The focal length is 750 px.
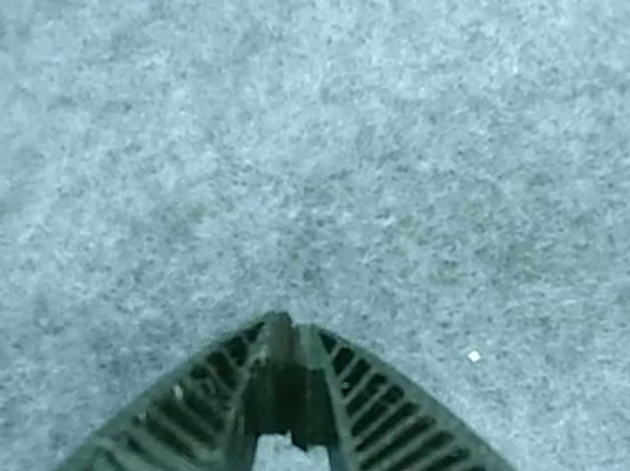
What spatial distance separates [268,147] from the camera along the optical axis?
0.16 meters

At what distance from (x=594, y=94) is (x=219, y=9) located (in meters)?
0.09

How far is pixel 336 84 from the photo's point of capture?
0.17m

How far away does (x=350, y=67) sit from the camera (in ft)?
0.56

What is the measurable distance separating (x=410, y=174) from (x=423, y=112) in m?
0.01

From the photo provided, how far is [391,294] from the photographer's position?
0.510ft

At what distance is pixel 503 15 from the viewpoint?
174 millimetres

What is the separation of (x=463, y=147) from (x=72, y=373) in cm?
9.3

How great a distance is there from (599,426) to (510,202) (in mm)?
48

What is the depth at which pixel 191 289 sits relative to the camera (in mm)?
156

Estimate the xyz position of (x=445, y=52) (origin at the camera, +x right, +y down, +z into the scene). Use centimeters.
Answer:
(3.0, -4.2, 17.1)

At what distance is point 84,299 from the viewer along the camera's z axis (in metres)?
0.15

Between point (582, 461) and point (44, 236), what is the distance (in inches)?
4.59

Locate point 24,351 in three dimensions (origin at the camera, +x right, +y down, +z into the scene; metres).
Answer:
(-0.057, 0.023, 0.153)

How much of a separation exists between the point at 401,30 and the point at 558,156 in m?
0.05

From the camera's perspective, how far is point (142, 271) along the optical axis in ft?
0.52

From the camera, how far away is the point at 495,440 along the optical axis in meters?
0.15

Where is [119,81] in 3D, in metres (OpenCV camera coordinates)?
(-0.043, -0.034, 0.169)
